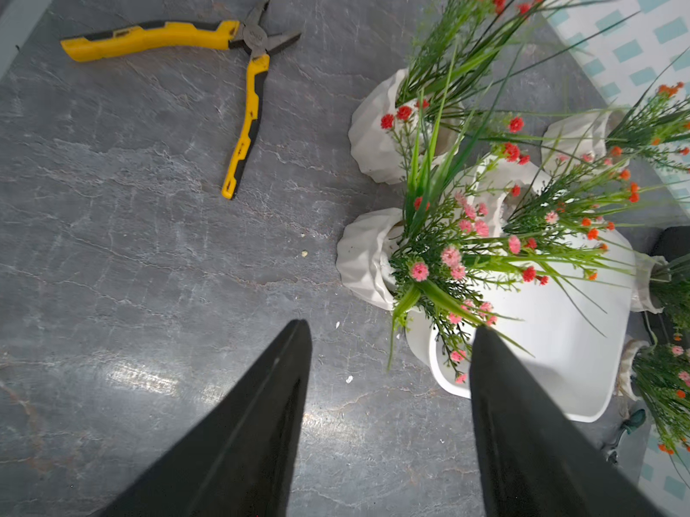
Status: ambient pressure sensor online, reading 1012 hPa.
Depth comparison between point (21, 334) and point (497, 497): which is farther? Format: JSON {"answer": "point (21, 334)"}
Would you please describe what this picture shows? Seen from above, several white pots of artificial-looking red, pink and orange flowers stand around a white tray on a grey marbled surface, with a pair of pliers nearby and two dark gripper fingers at the bottom edge.
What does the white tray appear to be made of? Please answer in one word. Plastic
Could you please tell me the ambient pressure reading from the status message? It is 1012 hPa.
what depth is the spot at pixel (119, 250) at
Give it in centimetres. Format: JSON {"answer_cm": 23.8}
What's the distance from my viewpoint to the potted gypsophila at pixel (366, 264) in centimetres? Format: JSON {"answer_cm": 26.9}
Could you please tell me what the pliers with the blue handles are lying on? The pliers' handles are actually yellow and black, and they are lying on a grey, marbled surface.
